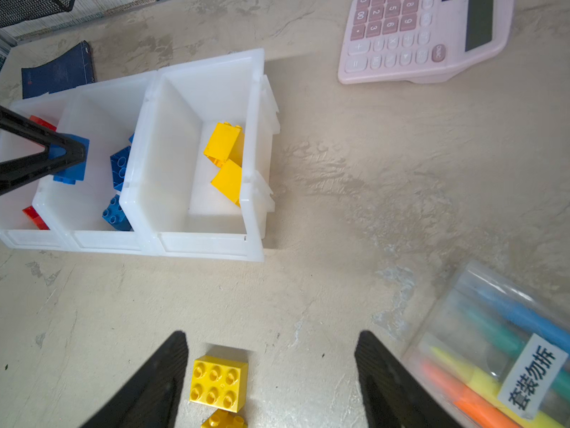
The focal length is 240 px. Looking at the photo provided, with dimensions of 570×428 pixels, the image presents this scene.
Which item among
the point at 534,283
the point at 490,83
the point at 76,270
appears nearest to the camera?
the point at 534,283

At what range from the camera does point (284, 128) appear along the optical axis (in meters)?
0.288

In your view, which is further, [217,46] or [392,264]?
[217,46]

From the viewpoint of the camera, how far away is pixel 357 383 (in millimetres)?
209

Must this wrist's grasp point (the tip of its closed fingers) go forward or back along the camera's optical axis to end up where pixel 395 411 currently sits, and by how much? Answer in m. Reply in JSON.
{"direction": "back", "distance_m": 0.024}

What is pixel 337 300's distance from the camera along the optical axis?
8.98 inches

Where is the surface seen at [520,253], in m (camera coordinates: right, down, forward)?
(0.190, 0.029, 0.207)

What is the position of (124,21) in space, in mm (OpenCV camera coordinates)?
(-303, -340, 432)

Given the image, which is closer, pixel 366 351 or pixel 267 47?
pixel 366 351

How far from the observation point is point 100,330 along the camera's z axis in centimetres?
27.7

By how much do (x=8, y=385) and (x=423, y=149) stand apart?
1.811 feet

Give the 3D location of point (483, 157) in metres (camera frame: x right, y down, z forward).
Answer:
(0.181, -0.049, 0.231)

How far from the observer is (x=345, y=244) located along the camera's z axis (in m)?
0.239

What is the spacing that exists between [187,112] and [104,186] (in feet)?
0.481

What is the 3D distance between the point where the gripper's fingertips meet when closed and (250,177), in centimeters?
12.6

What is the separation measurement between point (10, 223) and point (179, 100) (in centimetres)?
28.4

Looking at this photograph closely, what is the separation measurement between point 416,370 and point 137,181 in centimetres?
27.7

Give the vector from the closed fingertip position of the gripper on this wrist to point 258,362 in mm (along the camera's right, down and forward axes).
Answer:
(-19, 83, 135)

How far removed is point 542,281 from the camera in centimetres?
19.9

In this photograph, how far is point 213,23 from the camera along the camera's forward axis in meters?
0.368

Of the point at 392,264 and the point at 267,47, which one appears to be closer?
the point at 392,264

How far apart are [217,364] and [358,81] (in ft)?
1.004

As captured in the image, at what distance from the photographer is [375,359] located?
0.082 metres

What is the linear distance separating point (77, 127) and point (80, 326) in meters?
0.226

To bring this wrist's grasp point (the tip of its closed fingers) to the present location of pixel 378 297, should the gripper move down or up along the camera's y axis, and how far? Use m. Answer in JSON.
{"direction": "down", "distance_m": 0.021}

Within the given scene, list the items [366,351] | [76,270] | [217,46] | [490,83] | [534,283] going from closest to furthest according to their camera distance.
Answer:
[366,351], [534,283], [490,83], [76,270], [217,46]

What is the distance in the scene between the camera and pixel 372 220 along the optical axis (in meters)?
0.239
